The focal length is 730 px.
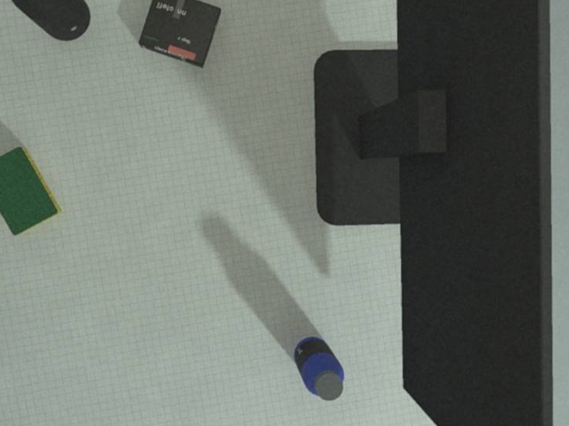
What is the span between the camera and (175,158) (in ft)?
2.961

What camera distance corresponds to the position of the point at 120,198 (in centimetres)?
89.9

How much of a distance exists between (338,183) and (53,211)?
1.141 ft

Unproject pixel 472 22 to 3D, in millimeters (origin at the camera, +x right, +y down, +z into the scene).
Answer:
(149, -151, 577)

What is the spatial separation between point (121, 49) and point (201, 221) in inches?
9.19

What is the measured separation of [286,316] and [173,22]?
38.8cm

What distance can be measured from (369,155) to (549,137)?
39.6cm

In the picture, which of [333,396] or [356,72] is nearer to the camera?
[333,396]

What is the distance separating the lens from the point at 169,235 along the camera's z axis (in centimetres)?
90.6

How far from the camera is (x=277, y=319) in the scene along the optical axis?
0.924 m

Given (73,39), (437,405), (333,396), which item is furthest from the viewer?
(73,39)

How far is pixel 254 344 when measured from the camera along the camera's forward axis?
0.923m

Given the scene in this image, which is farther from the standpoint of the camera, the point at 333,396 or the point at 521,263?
the point at 333,396

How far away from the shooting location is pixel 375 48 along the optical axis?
91.9 cm

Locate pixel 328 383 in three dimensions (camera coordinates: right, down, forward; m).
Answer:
(0.047, 0.184, 0.789)

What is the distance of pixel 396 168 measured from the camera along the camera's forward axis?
91.9cm

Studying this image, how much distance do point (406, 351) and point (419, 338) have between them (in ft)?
0.199

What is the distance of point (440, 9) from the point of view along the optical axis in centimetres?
65.6

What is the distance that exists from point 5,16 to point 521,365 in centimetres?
71.1

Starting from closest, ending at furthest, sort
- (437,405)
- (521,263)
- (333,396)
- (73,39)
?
(521,263) → (437,405) → (333,396) → (73,39)

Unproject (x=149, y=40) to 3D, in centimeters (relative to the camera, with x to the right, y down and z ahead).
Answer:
(-16.1, -20.6, 86.4)

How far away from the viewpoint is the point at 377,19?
917 mm

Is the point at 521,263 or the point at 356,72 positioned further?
the point at 356,72
